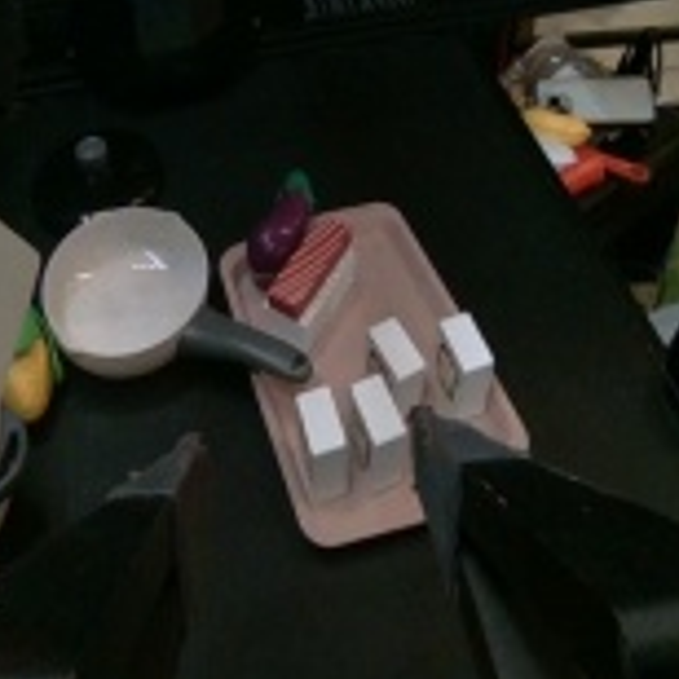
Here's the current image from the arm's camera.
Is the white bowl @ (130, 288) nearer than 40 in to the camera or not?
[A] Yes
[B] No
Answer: A
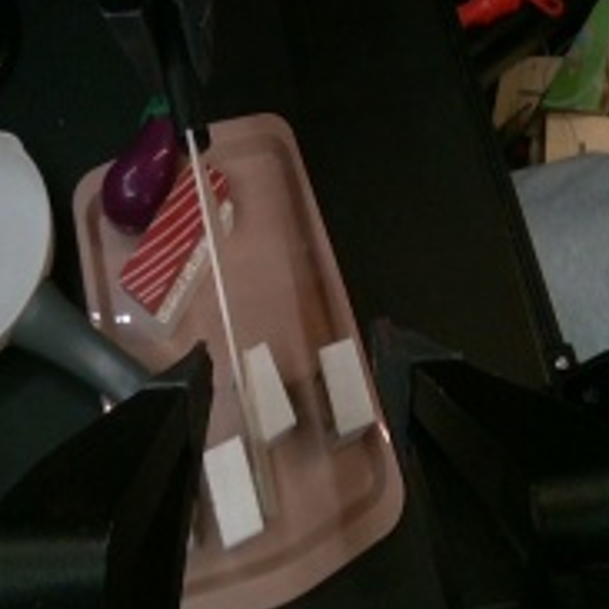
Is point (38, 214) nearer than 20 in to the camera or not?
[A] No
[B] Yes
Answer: B
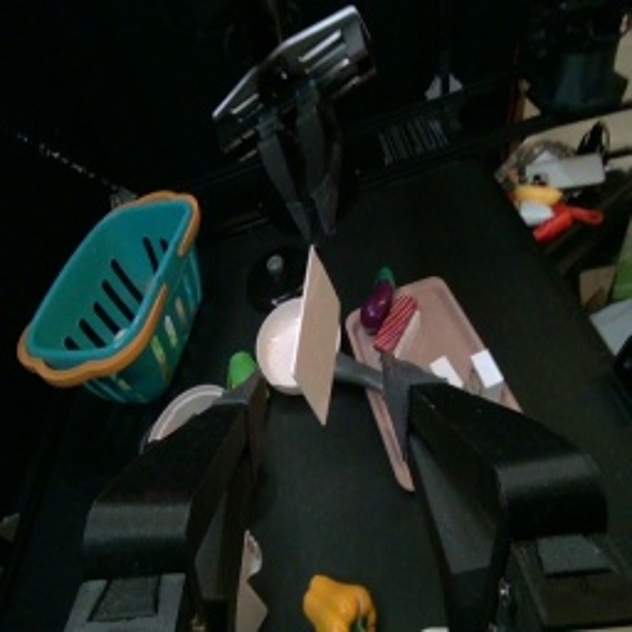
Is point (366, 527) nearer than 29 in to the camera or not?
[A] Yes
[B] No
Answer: A
